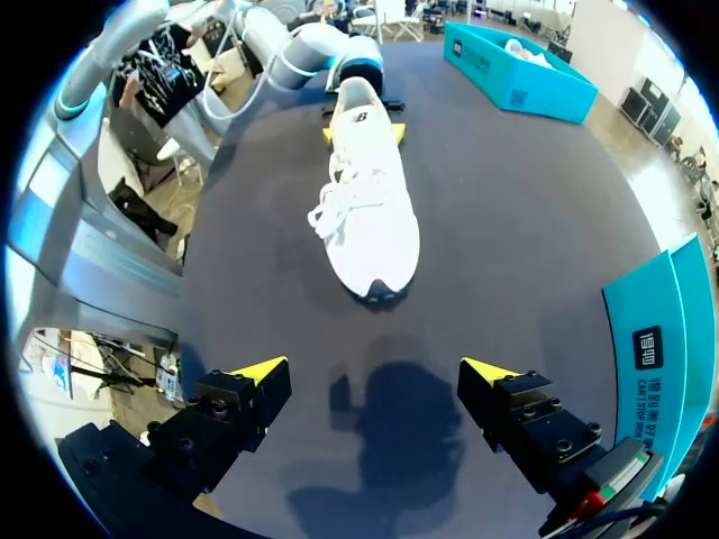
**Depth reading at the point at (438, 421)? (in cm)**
20.9 cm, roughly.

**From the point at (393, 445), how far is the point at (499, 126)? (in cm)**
53.8 cm or so.

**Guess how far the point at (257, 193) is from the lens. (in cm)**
Maybe 33.4 cm.

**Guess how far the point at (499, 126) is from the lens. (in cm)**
Estimated at 34.4 cm.

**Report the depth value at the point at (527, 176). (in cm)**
Roughly 29.9 cm.

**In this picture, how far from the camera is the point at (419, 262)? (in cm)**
The point at (419, 262) sits about 26.9 cm away.

